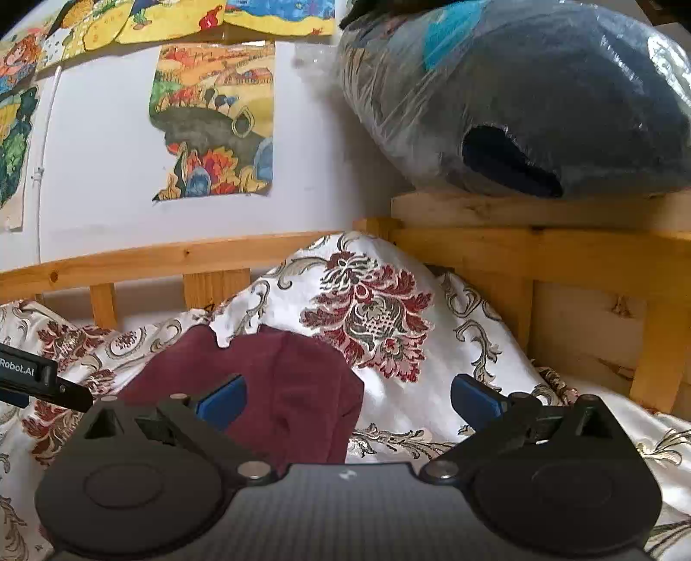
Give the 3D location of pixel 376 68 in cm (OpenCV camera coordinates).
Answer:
(3.8, -33.3, 37.4)

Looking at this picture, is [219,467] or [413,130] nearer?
[219,467]

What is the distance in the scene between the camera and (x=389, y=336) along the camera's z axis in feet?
1.12

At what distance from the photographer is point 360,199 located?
651 mm

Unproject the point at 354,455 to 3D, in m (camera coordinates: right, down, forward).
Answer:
(0.003, 0.113, 0.216)

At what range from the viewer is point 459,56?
23.7 centimetres

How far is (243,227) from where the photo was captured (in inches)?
23.01

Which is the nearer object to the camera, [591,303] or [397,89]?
[591,303]

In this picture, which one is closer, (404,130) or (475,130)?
(475,130)

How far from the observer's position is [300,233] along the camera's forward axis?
21.98 inches

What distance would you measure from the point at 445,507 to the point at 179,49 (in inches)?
31.73

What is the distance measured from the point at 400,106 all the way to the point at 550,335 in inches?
13.06

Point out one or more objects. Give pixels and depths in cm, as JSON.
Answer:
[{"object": "wall", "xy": [103, 164], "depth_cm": 45.9}]

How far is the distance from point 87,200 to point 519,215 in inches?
28.95

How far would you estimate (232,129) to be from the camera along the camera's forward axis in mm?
541

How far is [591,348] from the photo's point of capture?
252mm

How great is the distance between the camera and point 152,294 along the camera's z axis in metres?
0.50

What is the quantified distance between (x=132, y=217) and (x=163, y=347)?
289 millimetres
